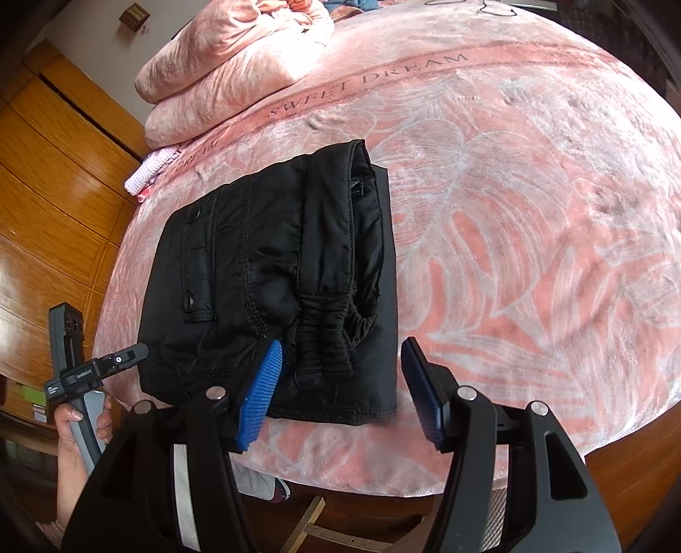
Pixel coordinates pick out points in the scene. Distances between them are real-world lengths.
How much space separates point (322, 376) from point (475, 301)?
0.394 ft

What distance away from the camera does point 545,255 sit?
15.7 cm

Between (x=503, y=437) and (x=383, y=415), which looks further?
(x=383, y=415)

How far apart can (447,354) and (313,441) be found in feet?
0.397

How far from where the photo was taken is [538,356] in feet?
0.437

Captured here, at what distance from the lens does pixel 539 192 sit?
0.571 ft

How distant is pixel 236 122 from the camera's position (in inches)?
21.25

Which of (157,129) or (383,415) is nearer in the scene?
(383,415)

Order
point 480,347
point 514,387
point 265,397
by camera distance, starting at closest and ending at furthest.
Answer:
1. point 265,397
2. point 514,387
3. point 480,347

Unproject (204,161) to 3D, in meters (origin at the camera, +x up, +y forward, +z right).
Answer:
(0.284, 0.518, -0.330)

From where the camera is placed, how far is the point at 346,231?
0.167 meters

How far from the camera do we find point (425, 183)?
0.762 ft

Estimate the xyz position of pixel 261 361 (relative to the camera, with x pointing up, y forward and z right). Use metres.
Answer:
(-0.033, 0.098, -0.033)

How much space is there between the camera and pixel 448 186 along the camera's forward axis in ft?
0.719

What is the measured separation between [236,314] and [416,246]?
153 mm

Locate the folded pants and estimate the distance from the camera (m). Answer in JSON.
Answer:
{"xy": [273, 272], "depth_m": 0.175}

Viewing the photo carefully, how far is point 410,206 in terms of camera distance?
230mm

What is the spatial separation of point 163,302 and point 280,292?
0.491 feet
